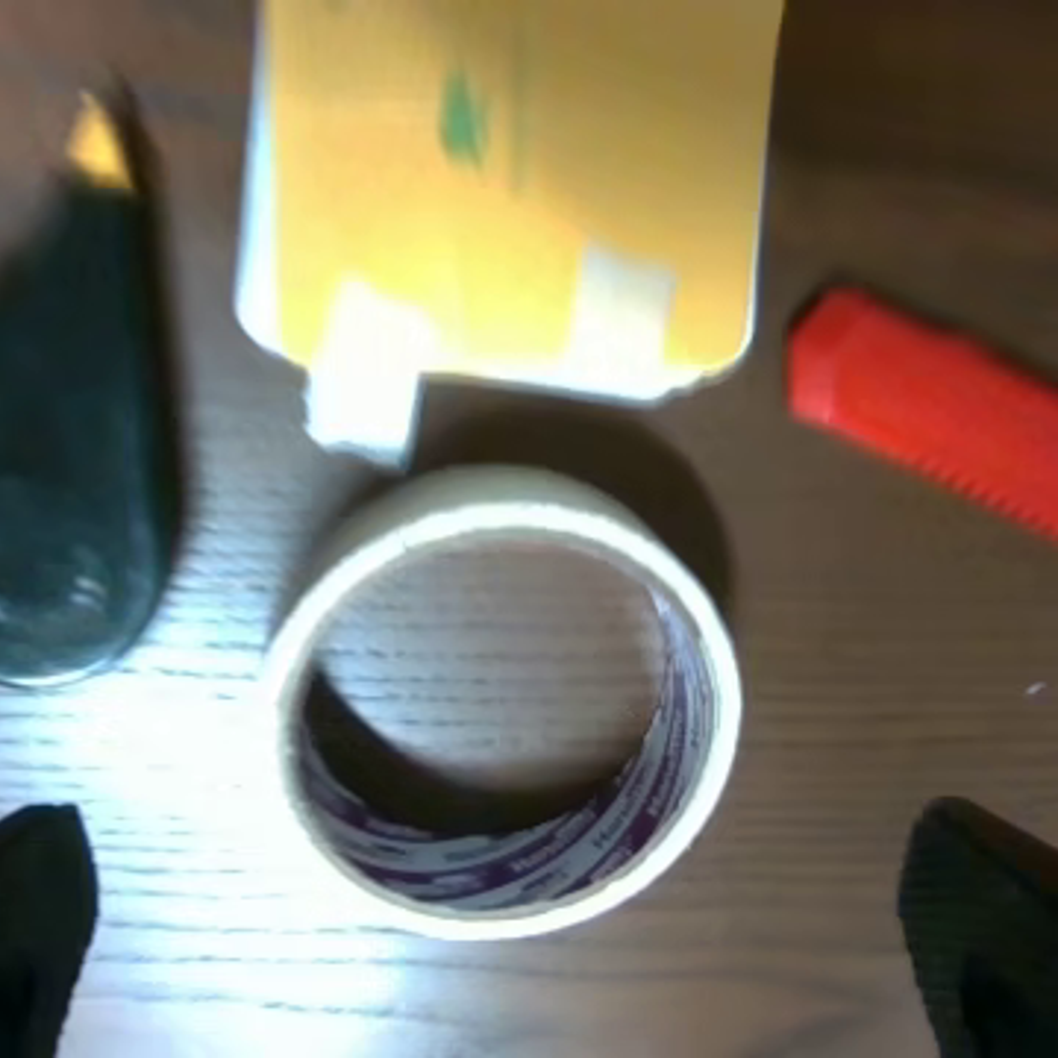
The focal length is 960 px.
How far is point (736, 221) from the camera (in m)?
0.16
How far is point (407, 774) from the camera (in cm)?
20.2
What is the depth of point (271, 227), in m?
0.15
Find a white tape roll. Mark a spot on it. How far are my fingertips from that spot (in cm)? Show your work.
Where the fingertips would meet: pixel (488, 875), depth ≈ 9.5 cm
White tape roll: pixel (489, 886), depth ≈ 19.3 cm
Ahead = object depth - fingertip depth = 19.3 - 9.5 = 9.8 cm
Right of the fingertips ≈ 0.0 cm
Down from the fingertips ≈ 3.9 cm
Straight-line distance = sqrt(ahead^2 + right^2 + down^2) = sqrt(9.8^2 + 0.0^2 + 3.9^2) = 10.5 cm
